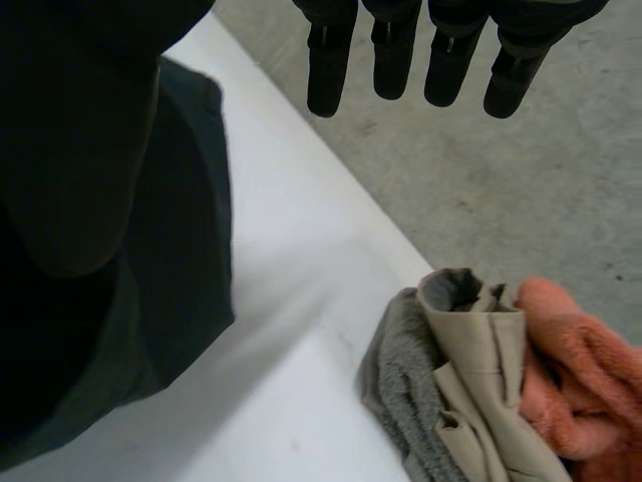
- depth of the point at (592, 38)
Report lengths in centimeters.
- ~53.5 cm
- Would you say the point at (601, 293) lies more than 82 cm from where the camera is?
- No
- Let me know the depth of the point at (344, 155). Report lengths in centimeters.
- ~69.9 cm
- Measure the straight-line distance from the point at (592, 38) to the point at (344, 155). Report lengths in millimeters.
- ~388 mm
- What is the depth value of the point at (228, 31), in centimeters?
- ~72.5 cm
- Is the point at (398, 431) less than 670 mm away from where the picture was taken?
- Yes
